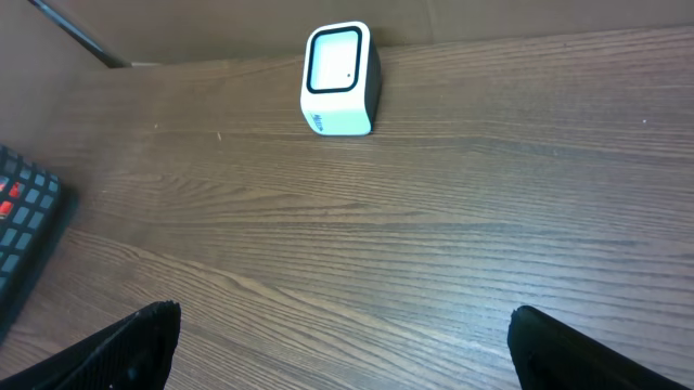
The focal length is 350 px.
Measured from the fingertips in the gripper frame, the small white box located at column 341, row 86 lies one centimetre to the left, one centimetre up and thirty-eight centimetres forward.
